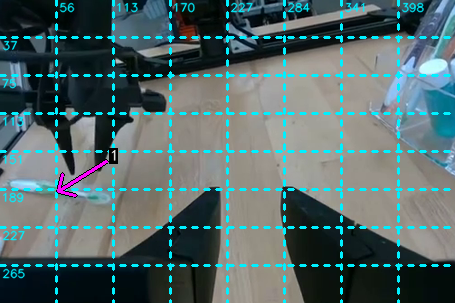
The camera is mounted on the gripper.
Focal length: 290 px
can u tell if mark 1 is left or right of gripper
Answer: left
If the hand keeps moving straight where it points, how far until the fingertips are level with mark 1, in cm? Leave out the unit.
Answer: 23.6
